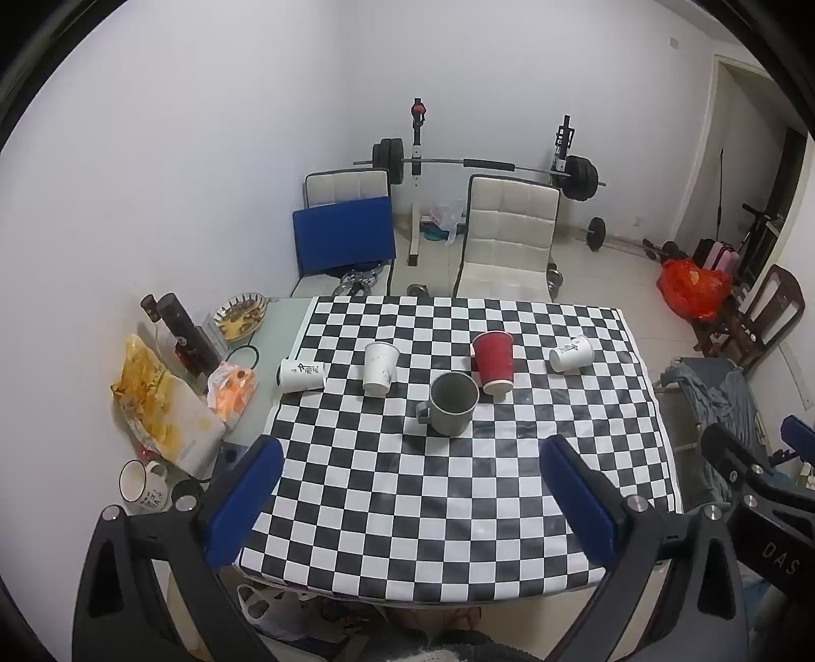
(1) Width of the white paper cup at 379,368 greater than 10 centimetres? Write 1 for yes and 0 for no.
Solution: 0
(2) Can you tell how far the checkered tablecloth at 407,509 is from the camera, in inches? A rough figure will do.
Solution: 19 inches
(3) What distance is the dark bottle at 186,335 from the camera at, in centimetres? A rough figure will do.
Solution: 53 centimetres
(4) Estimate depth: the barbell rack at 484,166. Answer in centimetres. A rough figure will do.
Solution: 175 centimetres
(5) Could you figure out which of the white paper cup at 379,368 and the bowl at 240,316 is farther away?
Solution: the bowl
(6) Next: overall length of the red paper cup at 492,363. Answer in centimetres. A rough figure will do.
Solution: 13 centimetres
